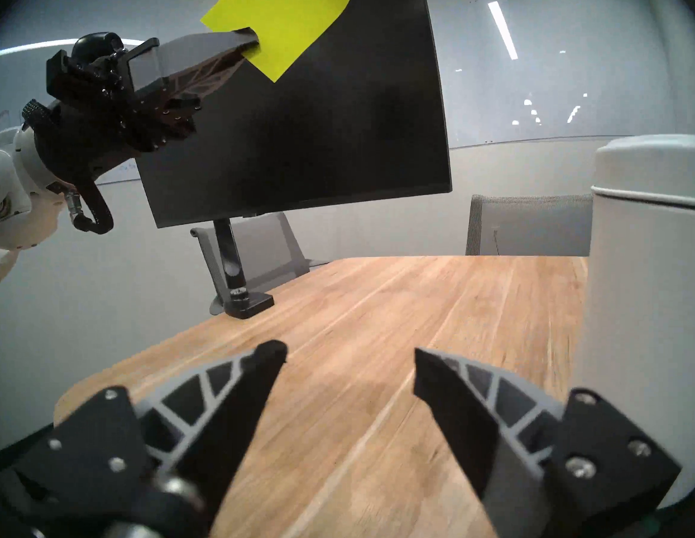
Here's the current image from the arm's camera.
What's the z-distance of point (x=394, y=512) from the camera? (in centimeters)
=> 20.9
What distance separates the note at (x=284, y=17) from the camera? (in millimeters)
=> 163
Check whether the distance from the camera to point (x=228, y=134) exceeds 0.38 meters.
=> yep
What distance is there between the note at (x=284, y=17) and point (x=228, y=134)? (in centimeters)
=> 42.9
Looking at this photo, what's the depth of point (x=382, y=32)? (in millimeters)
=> 348
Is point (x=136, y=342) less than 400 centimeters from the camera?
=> yep
